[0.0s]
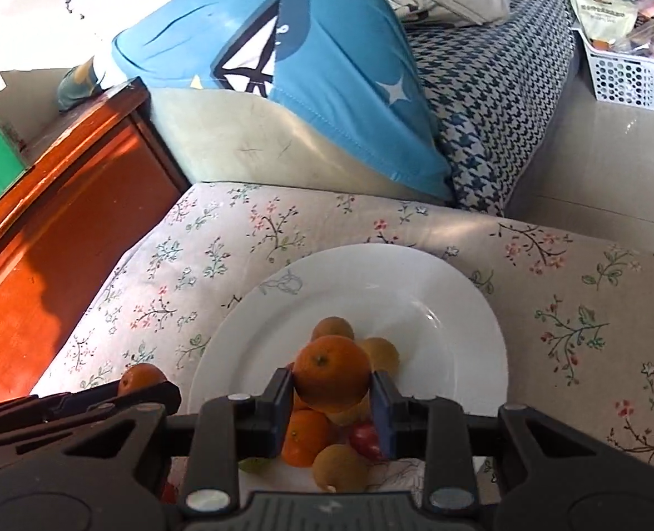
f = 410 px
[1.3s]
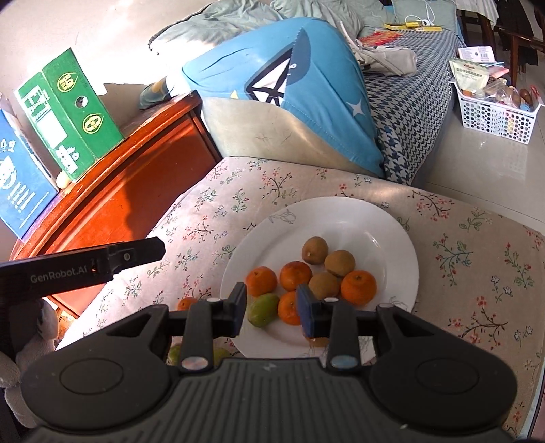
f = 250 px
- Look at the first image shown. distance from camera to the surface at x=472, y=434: 8 cm.
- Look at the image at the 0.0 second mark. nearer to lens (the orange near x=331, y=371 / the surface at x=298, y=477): The orange near x=331, y=371.
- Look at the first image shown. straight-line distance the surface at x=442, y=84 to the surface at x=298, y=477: 38 cm.
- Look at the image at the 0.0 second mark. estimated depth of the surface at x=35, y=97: 60 cm.
